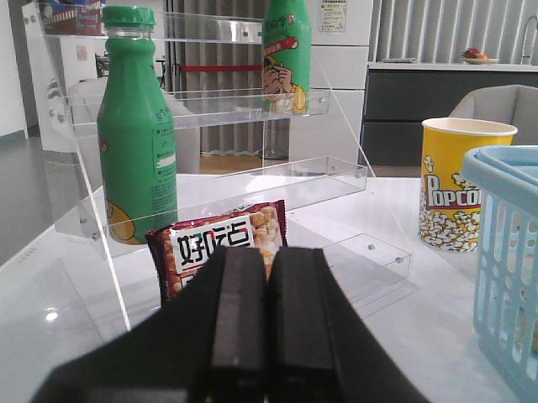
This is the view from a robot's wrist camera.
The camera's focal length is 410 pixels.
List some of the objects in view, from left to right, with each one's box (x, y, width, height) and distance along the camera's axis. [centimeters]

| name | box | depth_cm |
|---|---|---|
| clear acrylic shelf rack | [0, 3, 410, 398] | 48.0 |
| green bottle | [98, 6, 79, 238] | 34.9 |
| brown snack bag | [145, 200, 142, 103] | 34.9 |
| green bottle | [262, 0, 49, 113] | 50.9 |
| yellow popcorn bucket | [419, 118, 98, 134] | 57.3 |
| gray chair | [449, 85, 89, 59] | 166.6 |
| light blue plastic basket | [462, 146, 76, 257] | 35.1 |

